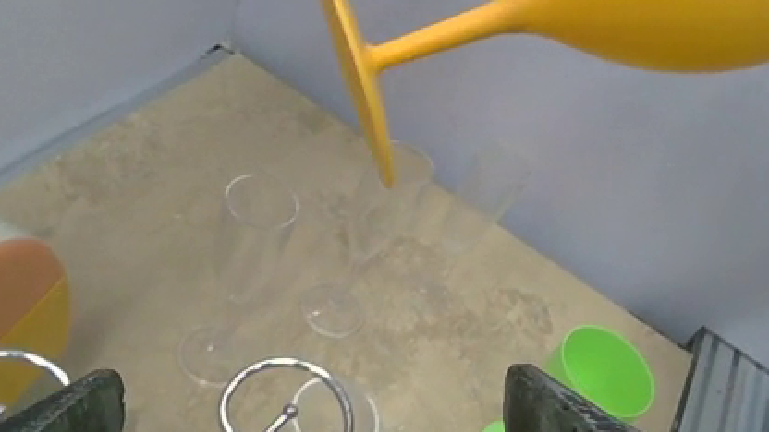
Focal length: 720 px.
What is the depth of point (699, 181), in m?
0.787
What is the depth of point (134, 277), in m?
0.697
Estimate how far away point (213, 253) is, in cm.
74.6
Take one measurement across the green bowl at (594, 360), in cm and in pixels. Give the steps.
Real span: about 8.2 cm
Edge pixels: (563, 341), (652, 399)
Span in pixels = sqrt((652 - 563)^2 + (399 - 341)^2) = 106 px
